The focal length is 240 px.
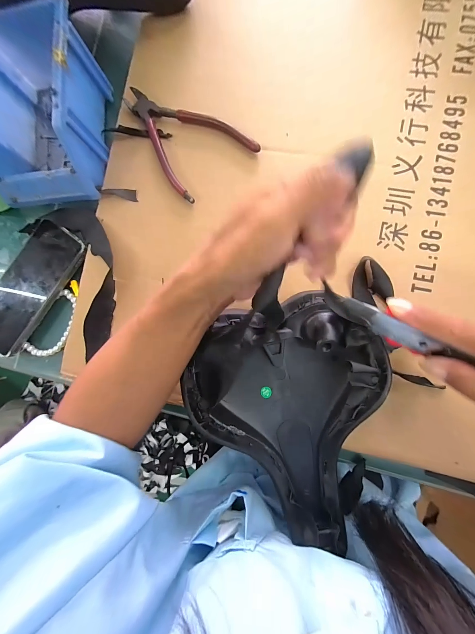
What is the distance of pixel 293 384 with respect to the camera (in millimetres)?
223

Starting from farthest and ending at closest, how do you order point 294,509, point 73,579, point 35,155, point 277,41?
point 35,155 > point 277,41 > point 294,509 > point 73,579

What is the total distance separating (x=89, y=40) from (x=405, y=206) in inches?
17.75

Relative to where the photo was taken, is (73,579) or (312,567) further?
(312,567)

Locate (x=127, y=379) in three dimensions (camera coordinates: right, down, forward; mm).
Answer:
(-83, 47, 181)

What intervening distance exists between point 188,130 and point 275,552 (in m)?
0.404

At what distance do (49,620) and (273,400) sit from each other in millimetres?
175

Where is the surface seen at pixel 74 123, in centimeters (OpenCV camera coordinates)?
(-16.5, -19.6, 24.3)

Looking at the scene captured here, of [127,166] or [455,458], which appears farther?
[127,166]

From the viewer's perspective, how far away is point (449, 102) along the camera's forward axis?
0.823 feet

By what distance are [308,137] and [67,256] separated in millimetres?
304

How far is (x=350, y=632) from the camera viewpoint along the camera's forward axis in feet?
0.406

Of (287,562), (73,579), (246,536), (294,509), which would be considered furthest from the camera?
(294,509)

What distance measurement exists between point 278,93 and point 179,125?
11.9 centimetres

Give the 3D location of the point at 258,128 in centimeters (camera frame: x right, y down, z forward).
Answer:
(2.4, -21.4, 27.2)

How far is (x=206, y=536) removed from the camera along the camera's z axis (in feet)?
0.644

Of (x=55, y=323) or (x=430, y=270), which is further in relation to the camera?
(x=55, y=323)

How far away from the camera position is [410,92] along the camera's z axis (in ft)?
0.838

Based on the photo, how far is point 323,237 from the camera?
5.72 inches

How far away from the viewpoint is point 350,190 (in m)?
0.122

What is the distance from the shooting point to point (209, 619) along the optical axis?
0.132 metres

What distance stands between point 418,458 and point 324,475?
0.366 ft

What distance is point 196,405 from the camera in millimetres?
201
